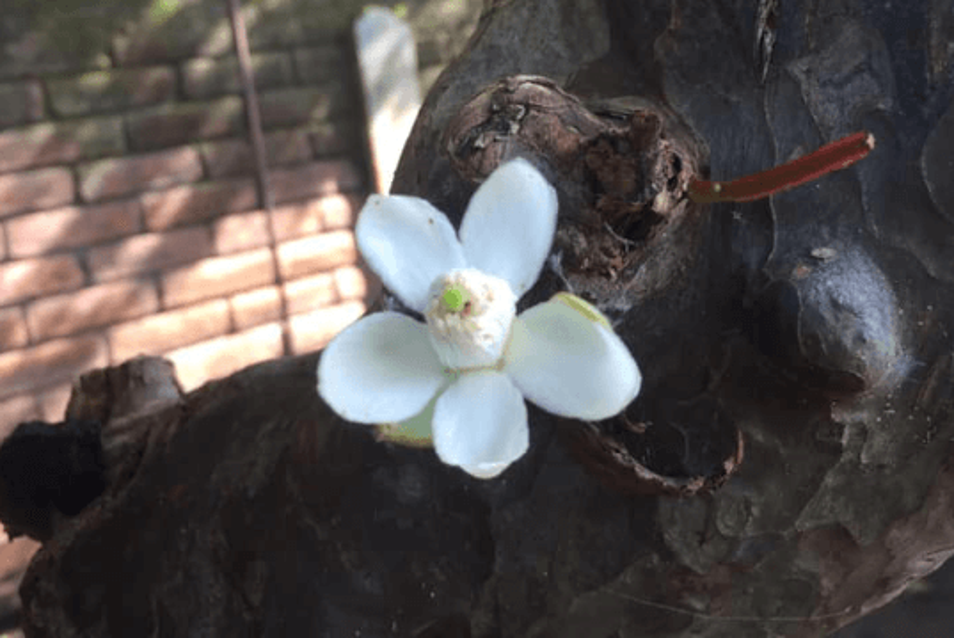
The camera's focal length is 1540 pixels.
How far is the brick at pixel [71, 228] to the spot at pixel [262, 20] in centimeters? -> 50 cm
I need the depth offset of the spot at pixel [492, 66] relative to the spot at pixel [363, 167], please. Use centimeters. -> -194 cm
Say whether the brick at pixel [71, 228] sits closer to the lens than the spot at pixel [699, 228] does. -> no
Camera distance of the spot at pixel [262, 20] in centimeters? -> 260 cm
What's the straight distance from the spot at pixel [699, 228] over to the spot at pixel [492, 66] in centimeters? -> 15 cm
